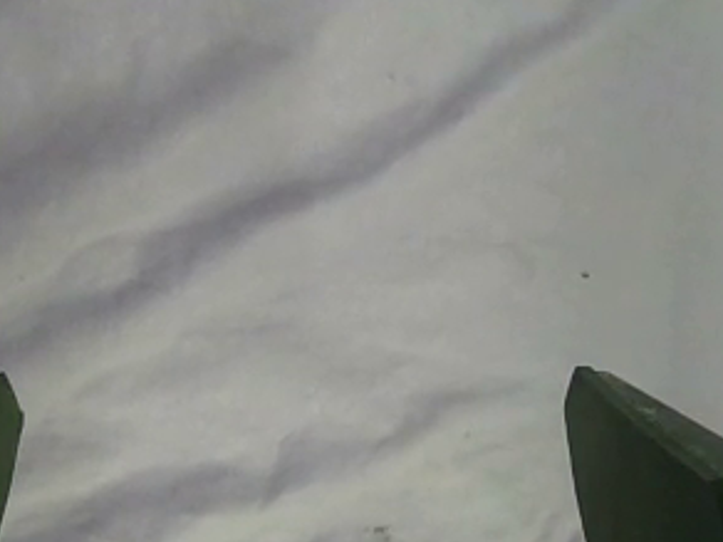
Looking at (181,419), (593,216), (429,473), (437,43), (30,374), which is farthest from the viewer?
(593,216)

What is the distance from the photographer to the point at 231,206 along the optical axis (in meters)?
0.287

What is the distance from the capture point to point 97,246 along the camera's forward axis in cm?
26.6

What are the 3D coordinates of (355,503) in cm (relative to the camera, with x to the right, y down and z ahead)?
(-0.2, 7.9, 33.1)

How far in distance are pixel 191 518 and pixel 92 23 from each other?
15.0 cm

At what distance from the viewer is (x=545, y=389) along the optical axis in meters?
0.373

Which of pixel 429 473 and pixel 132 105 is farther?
pixel 429 473

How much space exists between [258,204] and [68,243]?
5.9 centimetres

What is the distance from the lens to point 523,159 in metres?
0.349

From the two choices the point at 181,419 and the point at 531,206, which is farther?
the point at 531,206

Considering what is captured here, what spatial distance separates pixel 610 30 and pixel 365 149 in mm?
117

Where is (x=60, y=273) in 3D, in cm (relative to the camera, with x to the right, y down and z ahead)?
(-8.3, 0.1, 26.2)

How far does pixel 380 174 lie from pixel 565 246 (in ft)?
0.296

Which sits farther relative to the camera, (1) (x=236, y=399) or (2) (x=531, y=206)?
(2) (x=531, y=206)

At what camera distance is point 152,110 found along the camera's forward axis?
0.881 ft

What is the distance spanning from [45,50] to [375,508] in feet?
0.611

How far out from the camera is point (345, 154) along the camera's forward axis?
0.306 metres

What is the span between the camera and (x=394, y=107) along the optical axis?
315mm

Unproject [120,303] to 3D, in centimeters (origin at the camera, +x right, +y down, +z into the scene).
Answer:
(-6.9, 0.9, 27.3)

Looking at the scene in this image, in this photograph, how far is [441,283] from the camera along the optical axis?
33.7 centimetres

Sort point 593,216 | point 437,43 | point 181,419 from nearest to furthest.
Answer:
1. point 181,419
2. point 437,43
3. point 593,216

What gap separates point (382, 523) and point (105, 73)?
179 millimetres

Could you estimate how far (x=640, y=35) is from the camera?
37.3 cm
